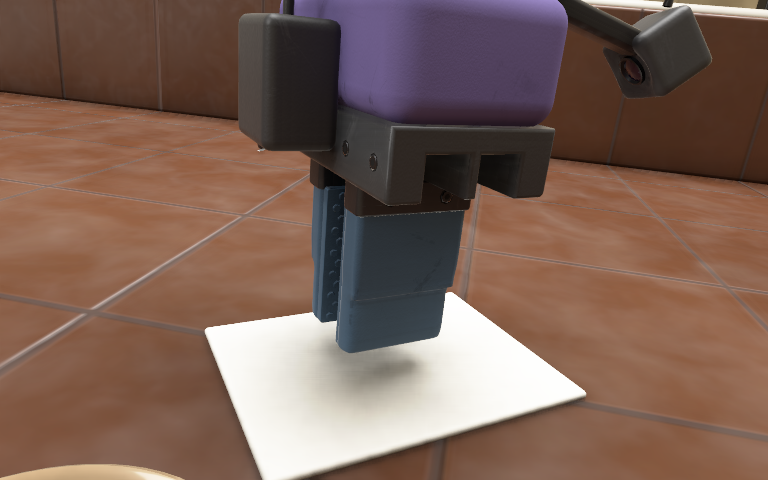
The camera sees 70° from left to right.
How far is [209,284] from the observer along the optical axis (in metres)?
0.266

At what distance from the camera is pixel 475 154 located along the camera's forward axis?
0.473ft

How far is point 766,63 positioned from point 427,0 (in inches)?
25.78

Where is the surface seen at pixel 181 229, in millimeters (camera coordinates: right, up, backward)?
(-122, 6, -334)

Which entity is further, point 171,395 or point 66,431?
point 171,395

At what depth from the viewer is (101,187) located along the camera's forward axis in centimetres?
40.2

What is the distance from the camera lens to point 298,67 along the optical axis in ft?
0.482

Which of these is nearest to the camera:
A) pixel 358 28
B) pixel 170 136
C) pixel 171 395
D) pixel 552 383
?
pixel 358 28

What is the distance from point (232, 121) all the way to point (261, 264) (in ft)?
1.655

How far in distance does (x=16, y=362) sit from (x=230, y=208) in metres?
0.201

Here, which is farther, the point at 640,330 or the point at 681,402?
the point at 640,330

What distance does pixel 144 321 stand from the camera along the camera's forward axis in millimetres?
227

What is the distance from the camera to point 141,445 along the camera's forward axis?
16.1cm

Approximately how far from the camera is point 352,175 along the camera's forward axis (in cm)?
15.2

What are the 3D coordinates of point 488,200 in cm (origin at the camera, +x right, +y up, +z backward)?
(8.8, 3.3, -46.6)

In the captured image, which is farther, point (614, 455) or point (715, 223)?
point (715, 223)

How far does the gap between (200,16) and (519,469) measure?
0.715 m

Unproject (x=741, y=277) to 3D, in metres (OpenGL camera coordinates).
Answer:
(0.221, -0.023, -0.342)

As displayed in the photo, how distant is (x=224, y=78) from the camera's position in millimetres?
737

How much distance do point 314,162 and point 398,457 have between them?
0.100 metres

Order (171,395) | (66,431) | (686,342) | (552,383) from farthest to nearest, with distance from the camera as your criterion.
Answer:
(686,342) → (552,383) → (171,395) → (66,431)

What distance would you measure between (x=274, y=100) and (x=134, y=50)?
711 mm

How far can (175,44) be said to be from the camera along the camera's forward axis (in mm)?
735
